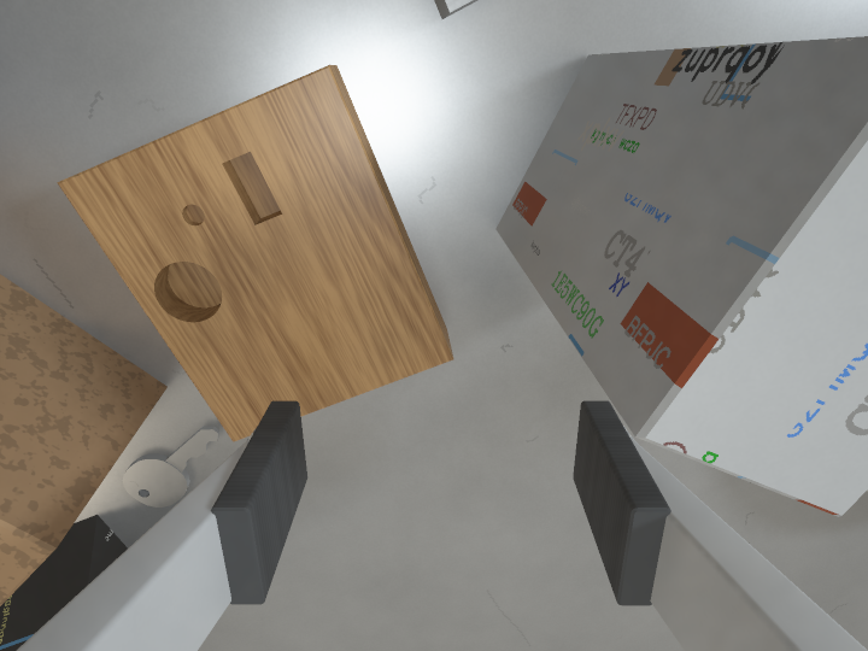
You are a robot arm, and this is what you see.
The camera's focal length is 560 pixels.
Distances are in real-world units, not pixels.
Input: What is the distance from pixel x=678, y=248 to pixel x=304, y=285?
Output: 10.4 cm.
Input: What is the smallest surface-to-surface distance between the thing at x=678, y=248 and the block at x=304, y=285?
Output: 2.7 cm.
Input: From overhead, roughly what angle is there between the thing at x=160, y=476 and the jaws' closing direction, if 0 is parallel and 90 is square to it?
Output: 40 deg.
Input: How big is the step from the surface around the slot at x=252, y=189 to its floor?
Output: 0.8 cm.
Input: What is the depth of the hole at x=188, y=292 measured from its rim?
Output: 1.1 cm.
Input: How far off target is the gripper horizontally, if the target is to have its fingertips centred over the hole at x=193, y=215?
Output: 8.6 cm.
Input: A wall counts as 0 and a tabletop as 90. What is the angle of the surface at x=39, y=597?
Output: 28 deg.
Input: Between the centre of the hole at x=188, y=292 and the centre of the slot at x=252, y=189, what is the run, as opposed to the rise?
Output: 3.6 cm.
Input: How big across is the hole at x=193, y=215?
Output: 0.6 cm.
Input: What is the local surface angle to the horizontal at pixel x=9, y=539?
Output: 0 deg.
